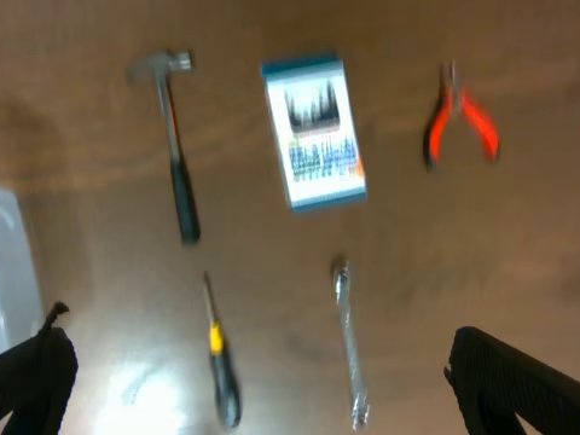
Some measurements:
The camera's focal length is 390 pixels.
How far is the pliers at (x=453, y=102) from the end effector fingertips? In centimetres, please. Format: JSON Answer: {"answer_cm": 40.7}
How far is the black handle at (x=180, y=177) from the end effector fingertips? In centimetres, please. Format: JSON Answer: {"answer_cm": 29.9}
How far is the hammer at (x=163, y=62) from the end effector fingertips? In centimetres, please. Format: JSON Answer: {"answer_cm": 35.0}
